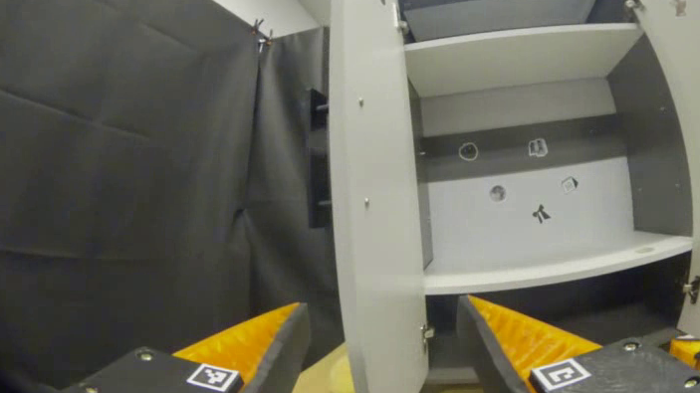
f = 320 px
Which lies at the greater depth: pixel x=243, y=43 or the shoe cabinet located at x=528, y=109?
pixel x=243, y=43
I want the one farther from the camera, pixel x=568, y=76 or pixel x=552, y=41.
pixel x=568, y=76
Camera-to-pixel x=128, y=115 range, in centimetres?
76.2 centimeters
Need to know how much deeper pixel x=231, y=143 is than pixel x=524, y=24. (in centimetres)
36.4 centimeters
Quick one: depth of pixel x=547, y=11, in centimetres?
51.8 centimeters
